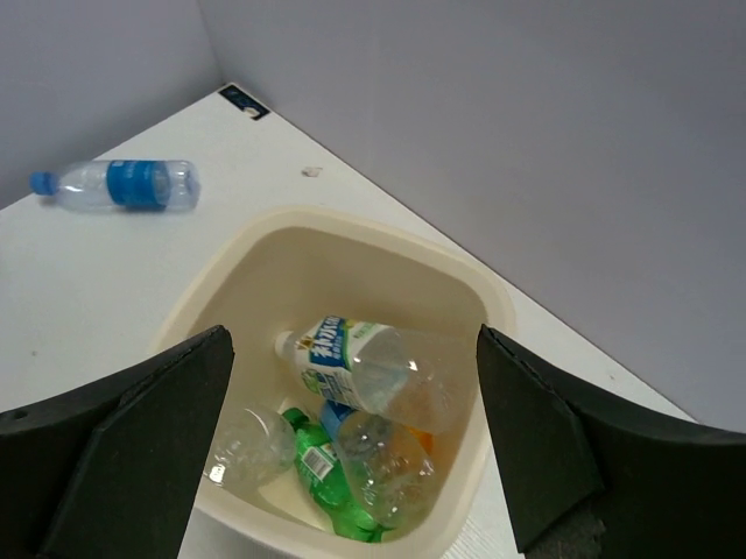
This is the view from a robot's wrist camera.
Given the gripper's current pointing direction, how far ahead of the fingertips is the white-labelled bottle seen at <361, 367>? 0.094 m.
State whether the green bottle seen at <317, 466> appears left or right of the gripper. Left.
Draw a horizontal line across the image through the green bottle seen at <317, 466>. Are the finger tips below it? No.
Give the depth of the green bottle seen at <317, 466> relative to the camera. 0.424 m.
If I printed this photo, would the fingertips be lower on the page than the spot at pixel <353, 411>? No.
